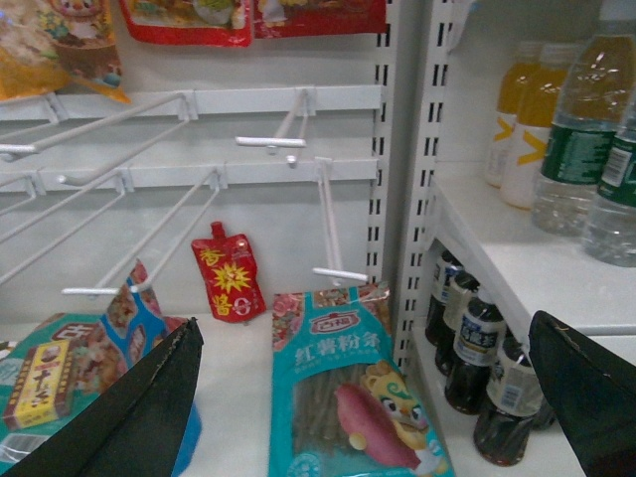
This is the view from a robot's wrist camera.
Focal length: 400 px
Q: Suppose I mirror this picture across its horizontal axis. Would the dark cola bottle at [480, 333] then appear on the right or left?
A: right
Q: If the dark cola bottle at [480, 333] were moved to the other side of the green label at [577, 153], which way would it travel in the picture, right or left?
A: right
Q: To set a sponge in the same half of the image as the green label at [577, 153], should the robot put it in the left or right half?
A: right
